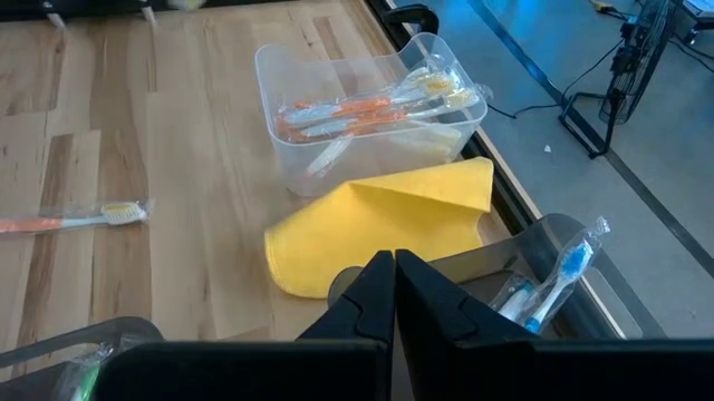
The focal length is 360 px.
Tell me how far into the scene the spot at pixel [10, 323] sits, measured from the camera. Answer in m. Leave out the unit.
0.26
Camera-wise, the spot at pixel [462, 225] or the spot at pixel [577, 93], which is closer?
spot at pixel [462, 225]
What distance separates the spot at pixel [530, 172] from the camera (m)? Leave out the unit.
1.62
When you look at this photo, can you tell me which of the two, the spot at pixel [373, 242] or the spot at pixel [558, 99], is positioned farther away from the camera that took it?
spot at pixel [558, 99]
